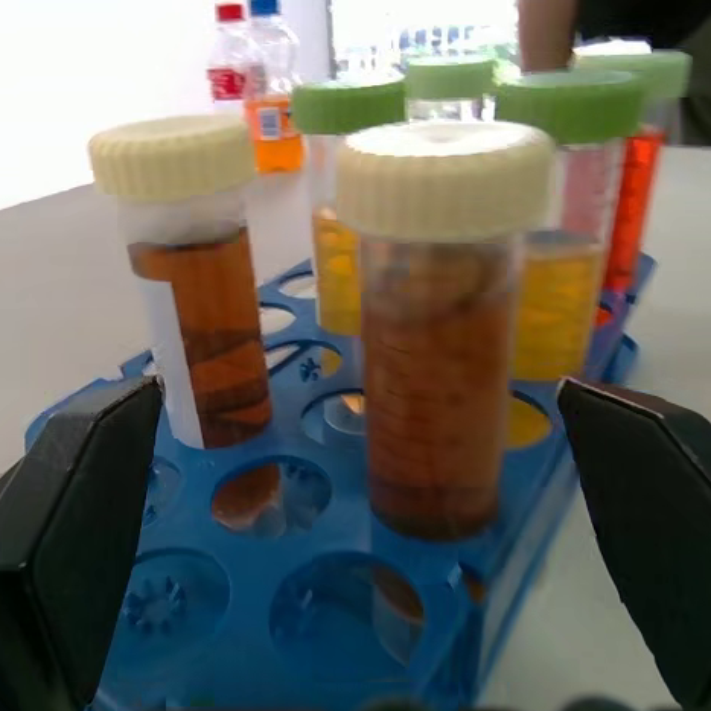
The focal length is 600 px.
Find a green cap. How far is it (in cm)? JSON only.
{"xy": [334, 107], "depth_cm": 17.6}
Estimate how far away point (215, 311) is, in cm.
14.5
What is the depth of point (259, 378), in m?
0.160
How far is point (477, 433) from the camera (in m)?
0.113
